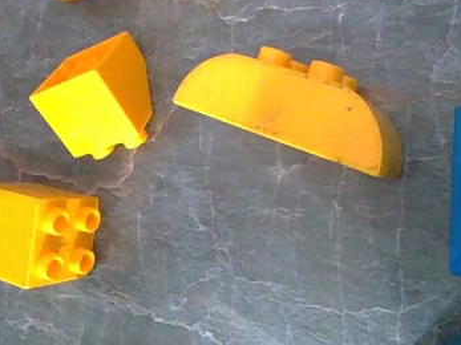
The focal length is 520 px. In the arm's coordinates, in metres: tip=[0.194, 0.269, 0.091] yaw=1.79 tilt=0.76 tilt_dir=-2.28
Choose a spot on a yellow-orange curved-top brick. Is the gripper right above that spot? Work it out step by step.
Yellow-orange curved-top brick: pixel (293, 106)
Where the gripper would land: (340, 282)
Error right in the image ≈ -0.001 m
Error up in the image ≈ 0.048 m
Image right, in the arm's axes = (cos(yaw), sin(yaw)) = (cos(1.79), sin(1.79)) = (-0.217, 0.976)
Image up, in the arm's axes = (-sin(yaw), cos(yaw)) = (-0.976, -0.217)
Move = error right · image right + error up · image up = -0.001 · (-0.217, 0.976) + 0.048 · (-0.976, -0.217) = (-0.047, -0.011) m
Target = tip + move = (0.194, 0.269) + (-0.047, -0.011) = (0.147, 0.258) m
Distance to move = √((-0.047)² + (-0.011)²) = 0.048 m
Lined up (within 0.02 m)? 0.048 ≥ 0.02, so no
